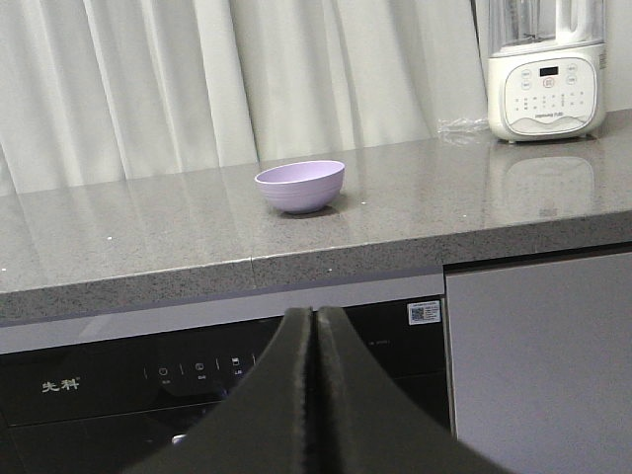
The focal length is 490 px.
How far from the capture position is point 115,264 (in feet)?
2.046

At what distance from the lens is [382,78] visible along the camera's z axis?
1138 millimetres

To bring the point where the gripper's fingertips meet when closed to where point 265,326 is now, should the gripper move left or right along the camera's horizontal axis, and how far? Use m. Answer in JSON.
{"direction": "left", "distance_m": 0.063}

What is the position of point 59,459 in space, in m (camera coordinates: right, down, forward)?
(-0.350, 0.326, 0.679)

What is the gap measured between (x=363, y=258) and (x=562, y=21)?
63.7 centimetres

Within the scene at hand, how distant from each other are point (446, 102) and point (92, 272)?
0.879 metres

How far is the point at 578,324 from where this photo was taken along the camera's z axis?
616 millimetres

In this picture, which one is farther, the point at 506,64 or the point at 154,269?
the point at 506,64

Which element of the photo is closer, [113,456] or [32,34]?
[113,456]

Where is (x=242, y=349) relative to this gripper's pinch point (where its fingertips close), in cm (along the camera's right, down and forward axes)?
(-9.3, 13.3, 50.9)

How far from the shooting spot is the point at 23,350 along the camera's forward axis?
2.048 feet

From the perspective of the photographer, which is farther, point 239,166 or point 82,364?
point 239,166

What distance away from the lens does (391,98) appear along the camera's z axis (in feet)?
3.770

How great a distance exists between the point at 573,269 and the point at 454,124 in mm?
645

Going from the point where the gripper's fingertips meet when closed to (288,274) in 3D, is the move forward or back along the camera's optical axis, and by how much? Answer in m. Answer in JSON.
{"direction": "forward", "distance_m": 0.457}

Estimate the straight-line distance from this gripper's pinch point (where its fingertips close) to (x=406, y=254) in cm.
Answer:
46.3

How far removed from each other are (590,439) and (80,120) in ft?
3.835

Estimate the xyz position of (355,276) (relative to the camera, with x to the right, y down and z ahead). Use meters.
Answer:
(0.048, 0.066, 0.592)

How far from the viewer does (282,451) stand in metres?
0.063

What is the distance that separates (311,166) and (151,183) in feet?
1.584

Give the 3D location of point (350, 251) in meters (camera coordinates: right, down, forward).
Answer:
(0.040, 0.035, 0.569)

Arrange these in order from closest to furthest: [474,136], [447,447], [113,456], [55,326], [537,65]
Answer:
[447,447]
[55,326]
[113,456]
[537,65]
[474,136]

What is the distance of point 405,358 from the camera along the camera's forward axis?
2.091 ft

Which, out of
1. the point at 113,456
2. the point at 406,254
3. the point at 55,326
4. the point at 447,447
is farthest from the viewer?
the point at 113,456

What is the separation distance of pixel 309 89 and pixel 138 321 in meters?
0.715

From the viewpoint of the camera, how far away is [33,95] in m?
1.150

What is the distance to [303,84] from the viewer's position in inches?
44.92
